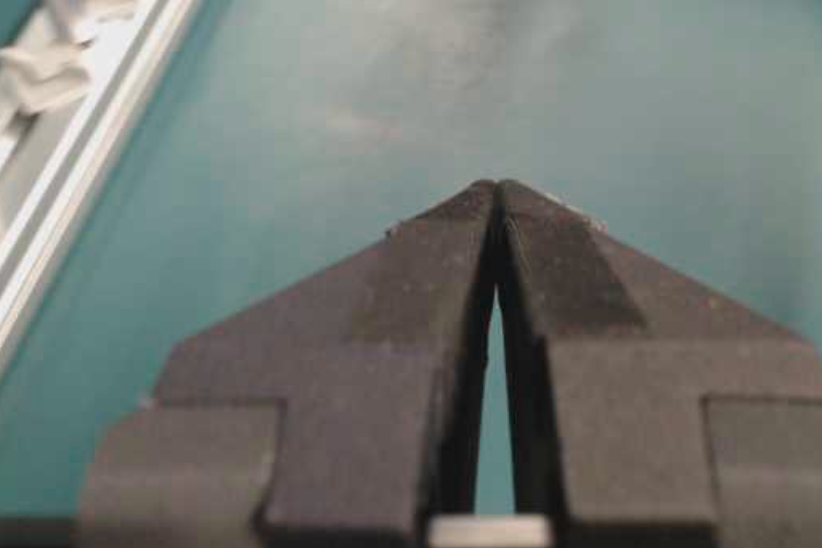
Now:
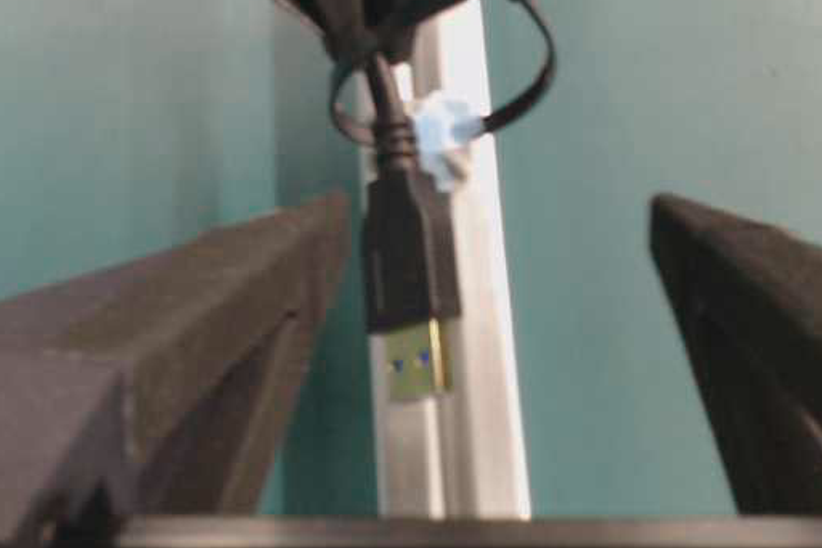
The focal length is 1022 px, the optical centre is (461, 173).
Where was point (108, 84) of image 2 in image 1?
[718, 261]
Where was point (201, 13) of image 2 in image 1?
[801, 224]
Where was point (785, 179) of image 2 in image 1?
out of view
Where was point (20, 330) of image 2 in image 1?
on the gripper
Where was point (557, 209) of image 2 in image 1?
out of view
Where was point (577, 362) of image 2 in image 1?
out of view
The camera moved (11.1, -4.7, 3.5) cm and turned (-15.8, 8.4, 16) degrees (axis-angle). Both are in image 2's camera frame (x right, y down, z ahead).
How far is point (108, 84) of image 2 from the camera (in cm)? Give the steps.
Same point in image 1: (718, 261)
Lens distortion: small
With the camera's turn undone = (718, 261) rotated by (15.8, -8.4, -16) degrees = (543, -73)
Parallax in x = 543 - 108 = 435 px
Pixels from centre = 543 - 461 = 82 px
Depth = (focal length · move right - pixels from centre · move ahead) / parallax = (1022 · 11.1 - 82 · 3.5) / 435 = (11344.2 - 287) / 435 = 11057.2 / 435 = 25.4 cm
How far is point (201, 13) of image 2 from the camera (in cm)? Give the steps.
Same point in image 1: (801, 224)
Lens distortion: small
With the camera's turn undone = (801, 224) rotated by (15.8, -8.4, -16) degrees = (613, -132)
Parallax in x = 613 - 201 = 412 px
Pixels from centre = 613 - 461 = 152 px
Depth = (focal length · move right - pixels from centre · move ahead) / parallax = (1022 · 11.1 - 152 · 3.5) / 412 = (11344.2 - 532) / 412 = 10812.2 / 412 = 26.2 cm
